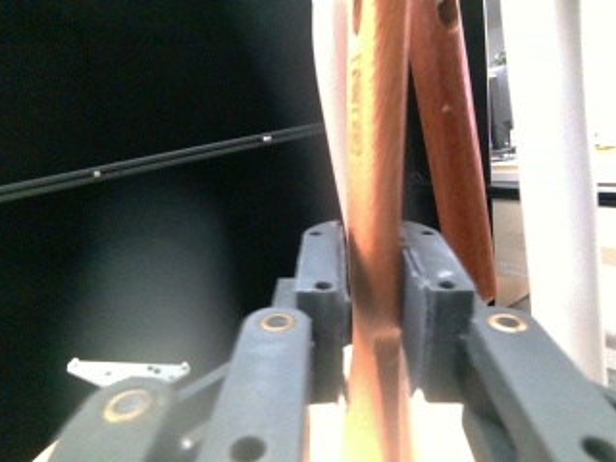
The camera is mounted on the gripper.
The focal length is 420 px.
### What is the direct line distance between the spot at pixel [33, 95] and the spot at pixel [274, 85]?
A. 0.68 m
B. 1.61 m
C. 1.05 m
A.

### Depth estimate for the spot at pixel [47, 428], please.
A. 0.71 m
B. 0.40 m
C. 1.26 m
D. 2.23 m
C.

### Need depth of the spot at pixel [272, 224] from the camera.
A. 1.49 m
B. 0.33 m
C. 0.70 m
D. 0.16 m
A.

### I want to know how far the spot at pixel [33, 95] is from the camera.
A. 1.13 m
B. 0.53 m
C. 5.12 m
D. 2.41 m
A.

### What's the camera depth reading for the spot at pixel [274, 85]?
A. 2.76 m
B. 0.37 m
C. 0.73 m
D. 1.42 m
D.

### Estimate the camera's range to the spot at pixel [149, 156].
A. 1.27 m
B. 2.05 m
C. 0.79 m
D. 0.49 m
A.

### What's the depth of the spot at pixel [4, 360] in this frame?
A. 1.19 m
B. 2.35 m
A.

### Tell me the distance from the viewpoint to the spot at pixel [66, 183].
A. 2.01 m
B. 1.19 m
B.

